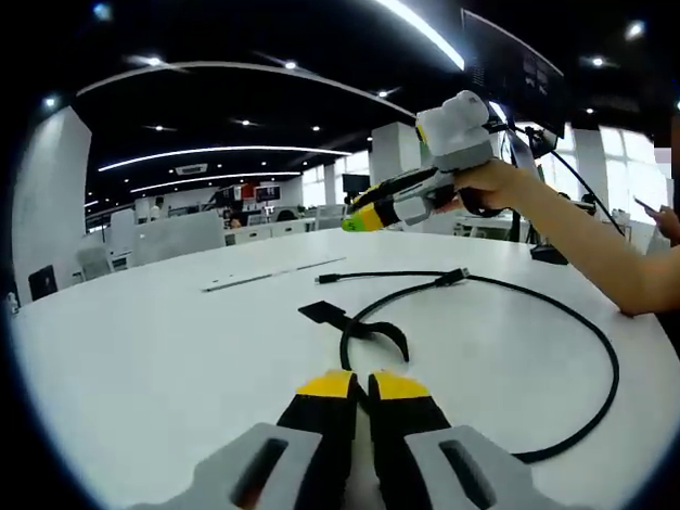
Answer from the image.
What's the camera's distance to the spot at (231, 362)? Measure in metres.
0.152m

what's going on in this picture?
a gripper with yellow-tipped fingers is over a white table with a black cable and a black strap on it, while someone holds another gripper in an office.

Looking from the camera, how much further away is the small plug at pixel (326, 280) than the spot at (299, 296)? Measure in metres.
0.047m

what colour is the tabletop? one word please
white

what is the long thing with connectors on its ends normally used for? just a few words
connecting electronic devices

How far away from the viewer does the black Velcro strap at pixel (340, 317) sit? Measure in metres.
0.223m

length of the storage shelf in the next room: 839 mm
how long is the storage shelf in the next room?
the storage shelf is 839 mm long.

